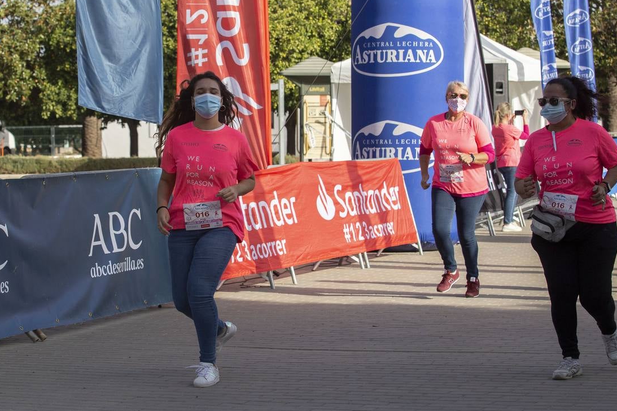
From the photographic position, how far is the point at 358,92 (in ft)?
43.5

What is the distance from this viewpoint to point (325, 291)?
32.7 ft

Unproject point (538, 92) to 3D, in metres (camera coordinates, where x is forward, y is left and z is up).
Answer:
(26.01, -5.93, 2.91)

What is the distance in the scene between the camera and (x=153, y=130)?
62.7 meters

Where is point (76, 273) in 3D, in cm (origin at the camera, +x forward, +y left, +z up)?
(802, 186, -55)

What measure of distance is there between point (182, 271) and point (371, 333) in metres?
2.09

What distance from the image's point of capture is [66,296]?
790 cm

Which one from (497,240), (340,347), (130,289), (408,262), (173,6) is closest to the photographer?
(340,347)

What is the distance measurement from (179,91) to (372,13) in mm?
5728

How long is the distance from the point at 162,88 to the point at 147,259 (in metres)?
1.56

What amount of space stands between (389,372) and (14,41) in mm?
33913

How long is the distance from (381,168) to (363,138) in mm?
1291

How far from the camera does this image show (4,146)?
175 ft

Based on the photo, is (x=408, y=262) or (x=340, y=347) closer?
(x=340, y=347)

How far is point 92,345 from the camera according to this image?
7.49 m

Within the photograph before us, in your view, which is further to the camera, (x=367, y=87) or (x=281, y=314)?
(x=367, y=87)

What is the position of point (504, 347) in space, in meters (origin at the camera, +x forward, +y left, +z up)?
(7.10, -1.39, -1.00)

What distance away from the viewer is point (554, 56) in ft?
67.0

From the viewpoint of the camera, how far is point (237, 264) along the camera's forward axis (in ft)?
31.1

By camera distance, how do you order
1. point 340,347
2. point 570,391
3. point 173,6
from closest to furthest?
point 570,391 → point 340,347 → point 173,6

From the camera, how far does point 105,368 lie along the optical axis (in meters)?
6.66

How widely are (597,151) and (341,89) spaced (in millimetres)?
19582

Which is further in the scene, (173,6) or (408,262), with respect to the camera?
(173,6)
